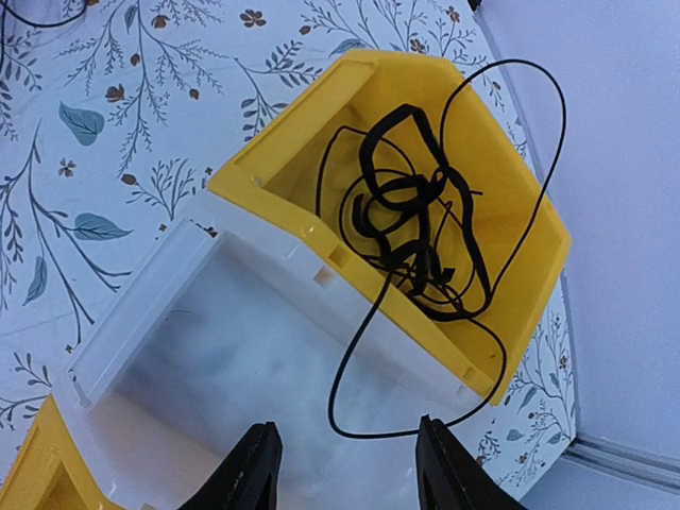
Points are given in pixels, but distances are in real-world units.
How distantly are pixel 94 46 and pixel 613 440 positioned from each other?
64.6 cm

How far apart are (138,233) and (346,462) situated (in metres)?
0.188

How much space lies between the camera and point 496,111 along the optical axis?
29.1 centimetres

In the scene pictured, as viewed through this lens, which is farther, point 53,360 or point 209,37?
point 209,37

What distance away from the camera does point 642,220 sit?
0.258 meters

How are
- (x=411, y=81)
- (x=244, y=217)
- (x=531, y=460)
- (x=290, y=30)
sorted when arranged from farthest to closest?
(x=531, y=460)
(x=290, y=30)
(x=411, y=81)
(x=244, y=217)

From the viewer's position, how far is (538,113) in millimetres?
321

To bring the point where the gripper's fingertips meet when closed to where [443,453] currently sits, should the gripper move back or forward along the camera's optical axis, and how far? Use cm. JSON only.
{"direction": "back", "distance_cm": 2.1}

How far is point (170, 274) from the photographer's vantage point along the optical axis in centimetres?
13.6

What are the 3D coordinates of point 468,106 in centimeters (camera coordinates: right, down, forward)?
(6.5, -7.5, 16.8)

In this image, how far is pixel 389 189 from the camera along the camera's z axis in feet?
0.717

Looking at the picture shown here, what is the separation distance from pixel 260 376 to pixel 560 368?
0.312m

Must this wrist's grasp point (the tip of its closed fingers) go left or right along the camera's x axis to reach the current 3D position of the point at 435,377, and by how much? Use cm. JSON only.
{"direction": "right", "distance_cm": 4.0}

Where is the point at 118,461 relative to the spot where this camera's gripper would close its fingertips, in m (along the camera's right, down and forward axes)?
(-0.085, 0.026, 0.009)

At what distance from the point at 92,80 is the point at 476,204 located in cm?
24.5

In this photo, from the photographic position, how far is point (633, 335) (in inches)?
11.50

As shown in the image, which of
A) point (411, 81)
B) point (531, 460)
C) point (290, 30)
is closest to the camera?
point (411, 81)

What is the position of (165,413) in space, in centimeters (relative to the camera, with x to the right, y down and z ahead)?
(-9.6, 8.8, 16.8)

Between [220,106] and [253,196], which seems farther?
[220,106]

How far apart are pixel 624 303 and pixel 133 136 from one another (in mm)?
444

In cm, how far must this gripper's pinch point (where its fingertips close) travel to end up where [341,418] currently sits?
12.8

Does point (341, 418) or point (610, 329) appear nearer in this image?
point (341, 418)

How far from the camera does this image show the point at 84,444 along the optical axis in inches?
3.93

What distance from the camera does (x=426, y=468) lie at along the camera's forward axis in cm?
8.5

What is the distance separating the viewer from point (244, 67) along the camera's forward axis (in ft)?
0.644

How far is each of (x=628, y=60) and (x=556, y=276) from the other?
0.219 m

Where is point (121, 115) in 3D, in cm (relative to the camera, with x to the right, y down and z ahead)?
(-12.1, -7.6, 16.5)
